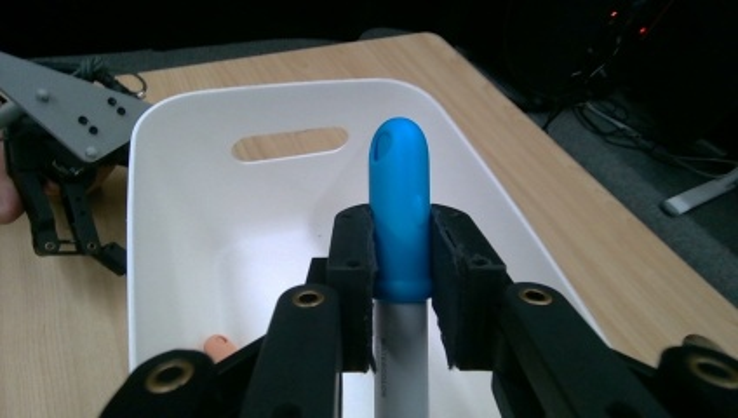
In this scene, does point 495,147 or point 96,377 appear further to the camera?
point 495,147

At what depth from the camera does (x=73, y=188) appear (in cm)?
24.9

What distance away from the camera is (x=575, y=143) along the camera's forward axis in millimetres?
1553

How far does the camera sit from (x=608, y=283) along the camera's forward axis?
14.46 inches

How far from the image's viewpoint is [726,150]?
166.5 centimetres

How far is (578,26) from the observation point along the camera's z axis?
4.351 ft

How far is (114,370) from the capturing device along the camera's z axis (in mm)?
250

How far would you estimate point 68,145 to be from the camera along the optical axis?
0.20 metres

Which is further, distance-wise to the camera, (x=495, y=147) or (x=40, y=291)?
(x=495, y=147)

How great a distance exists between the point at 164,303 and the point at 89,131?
0.367ft

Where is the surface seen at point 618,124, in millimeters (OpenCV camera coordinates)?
(1112, -376, 1668)

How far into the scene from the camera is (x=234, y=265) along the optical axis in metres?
0.30

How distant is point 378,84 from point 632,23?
71.79 inches

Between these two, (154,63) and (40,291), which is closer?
(40,291)

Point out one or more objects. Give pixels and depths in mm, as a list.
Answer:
- blue cap [401,190]: 97 mm

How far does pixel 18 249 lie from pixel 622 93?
2.26 metres

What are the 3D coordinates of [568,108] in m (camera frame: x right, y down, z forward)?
(0.893, -0.448, 1.683)
